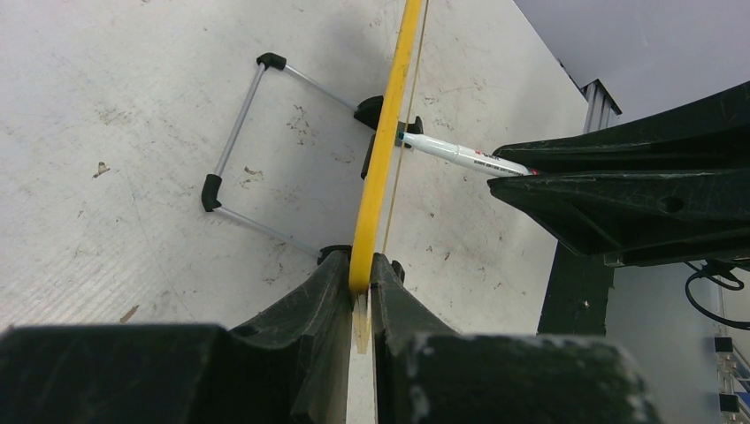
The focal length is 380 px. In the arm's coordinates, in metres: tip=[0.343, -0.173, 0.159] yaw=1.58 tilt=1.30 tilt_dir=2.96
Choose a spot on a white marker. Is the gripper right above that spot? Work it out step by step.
White marker: pixel (464, 156)
Where the gripper would land: (243, 302)
Gap right in the image ≈ 0.057 m
Gap up in the image ≈ 0.060 m
Image right, in the arm's axes = (cos(yaw), sin(yaw)) = (cos(1.58), sin(1.58)) = (-0.009, 1.000)
Image up, in the arm's axes = (-sin(yaw), cos(yaw)) = (-1.000, -0.009)
Move = gap right × image right + gap up × image up = 0.057 × (-0.009, 1.000) + 0.060 × (-1.000, -0.009) = (-0.061, 0.056) m
New position = tip + move = (0.343, -0.173) + (-0.061, 0.056) = (0.282, -0.117) m
Length of the move = √((-0.061)² + 0.056²) = 0.083 m
Lined up (within 0.02 m)? 0.083 ≥ 0.02, so no
